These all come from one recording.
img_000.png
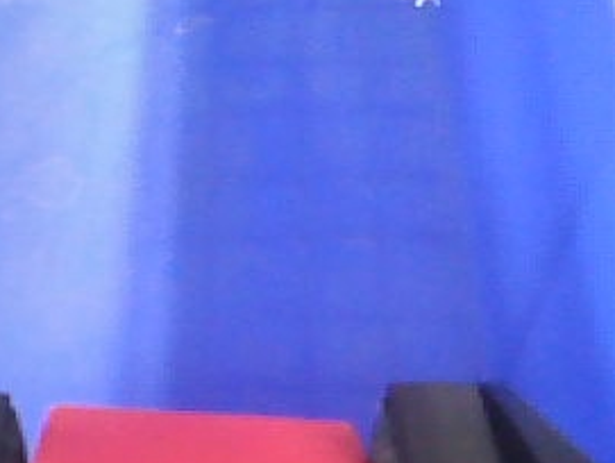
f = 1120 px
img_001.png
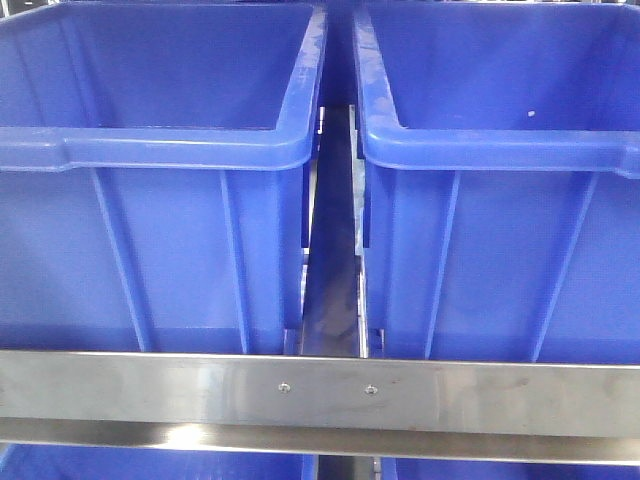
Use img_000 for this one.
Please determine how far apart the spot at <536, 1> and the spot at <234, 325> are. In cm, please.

~15.4 cm

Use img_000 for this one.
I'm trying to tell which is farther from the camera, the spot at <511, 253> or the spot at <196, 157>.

The spot at <196, 157>

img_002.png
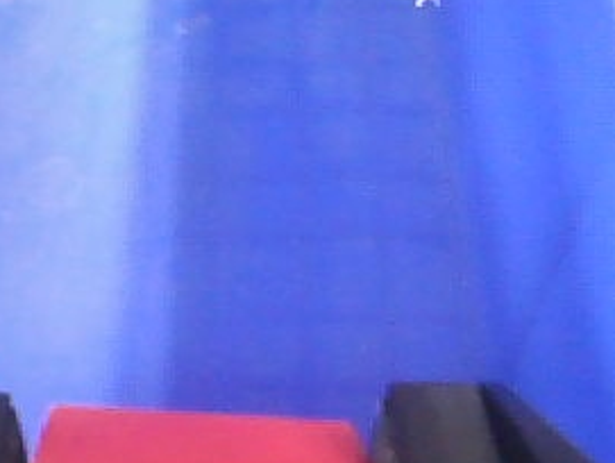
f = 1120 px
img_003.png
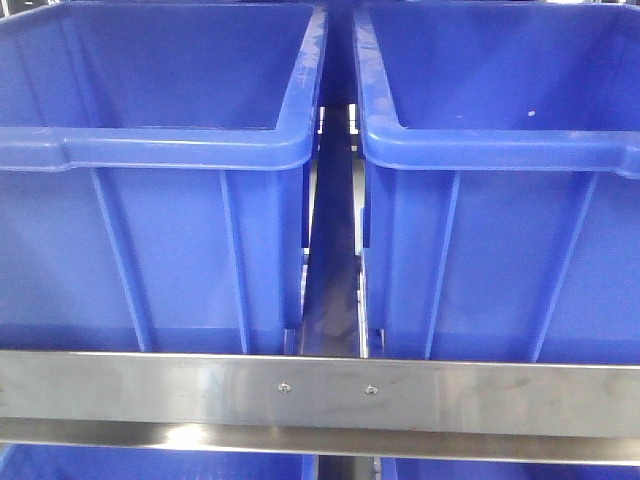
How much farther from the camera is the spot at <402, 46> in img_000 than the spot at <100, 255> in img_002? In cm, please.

6.7 cm

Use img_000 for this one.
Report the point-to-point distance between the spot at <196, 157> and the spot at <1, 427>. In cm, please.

~34.8 cm

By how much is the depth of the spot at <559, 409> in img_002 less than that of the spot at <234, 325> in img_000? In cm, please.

8.2 cm

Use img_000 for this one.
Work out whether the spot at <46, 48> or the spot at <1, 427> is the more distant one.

The spot at <46, 48>

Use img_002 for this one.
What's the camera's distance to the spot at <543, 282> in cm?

~33.7 cm

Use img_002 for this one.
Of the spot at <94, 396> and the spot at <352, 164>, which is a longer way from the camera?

The spot at <352, 164>

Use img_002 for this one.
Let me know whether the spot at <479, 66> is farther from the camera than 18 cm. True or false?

True

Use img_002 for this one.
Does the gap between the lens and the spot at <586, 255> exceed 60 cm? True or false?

False

